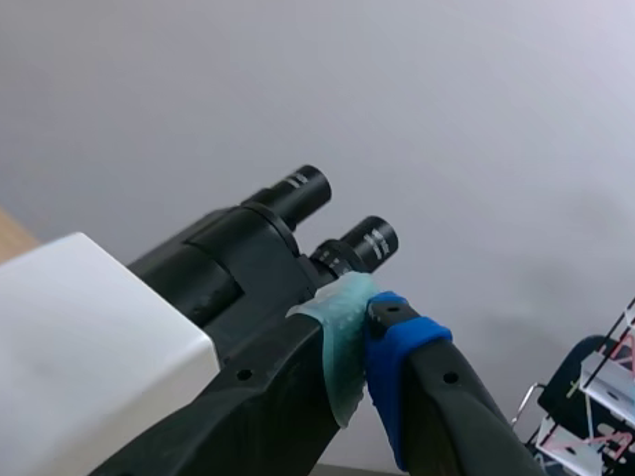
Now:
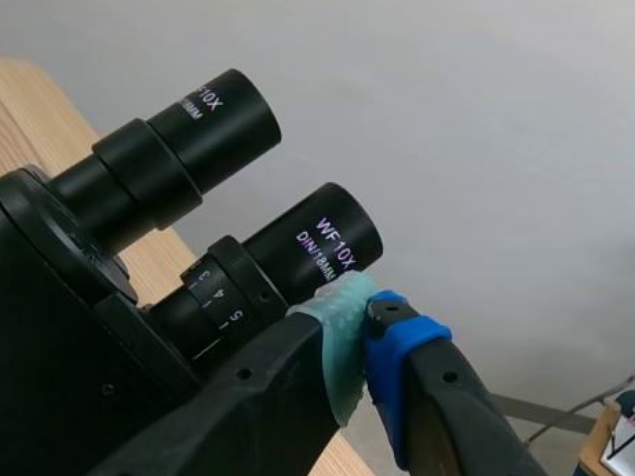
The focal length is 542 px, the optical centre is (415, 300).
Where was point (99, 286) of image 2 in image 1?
[296, 253]
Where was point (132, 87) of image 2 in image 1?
[28, 202]
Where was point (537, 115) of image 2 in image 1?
[404, 216]
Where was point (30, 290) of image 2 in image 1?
[269, 253]
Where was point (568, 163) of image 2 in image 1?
[432, 253]
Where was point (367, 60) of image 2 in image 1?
[258, 175]
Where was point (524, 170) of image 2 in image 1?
[397, 261]
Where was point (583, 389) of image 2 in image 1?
hidden
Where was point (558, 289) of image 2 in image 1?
hidden
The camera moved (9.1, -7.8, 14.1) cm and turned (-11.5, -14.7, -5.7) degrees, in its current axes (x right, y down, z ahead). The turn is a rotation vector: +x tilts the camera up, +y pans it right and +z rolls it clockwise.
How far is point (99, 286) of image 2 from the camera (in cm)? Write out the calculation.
Same point in image 1: (296, 253)
Lens distortion: small
Without the rotation = (296, 253) rotated by (11.5, 14.7, 5.7) degrees = (446, 137)
Shift in x = 446 - 99 = 347 px
Pixels from centre = 446 - 415 = 31 px
Depth = (focal length × move right - pixels from centre × move ahead) / shift = (542 × 9.1 - 31 × 14.1) / 347 = (4932.2 - 437.1) / 347 = 4495.1 / 347 = 13.0 cm
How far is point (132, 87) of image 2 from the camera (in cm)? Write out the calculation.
Same point in image 1: (28, 202)
Lens distortion: too large to triangulate
Depth ≈ 105.7 cm
